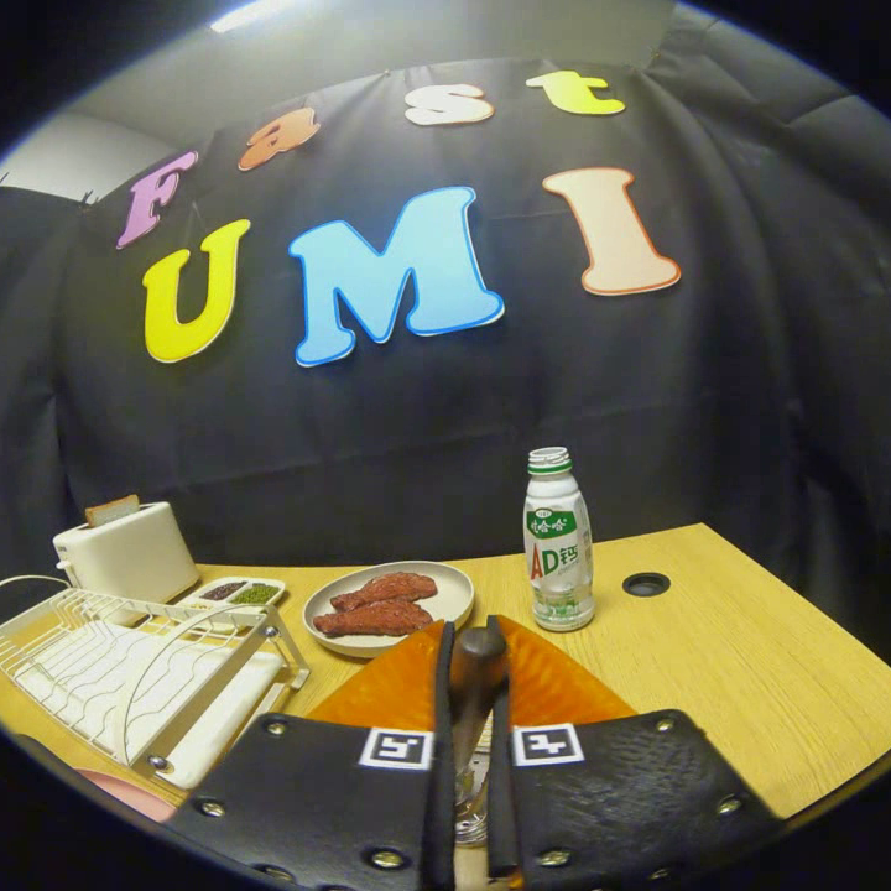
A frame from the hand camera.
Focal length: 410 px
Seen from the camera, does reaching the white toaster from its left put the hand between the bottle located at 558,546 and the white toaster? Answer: no
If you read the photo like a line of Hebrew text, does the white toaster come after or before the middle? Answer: after
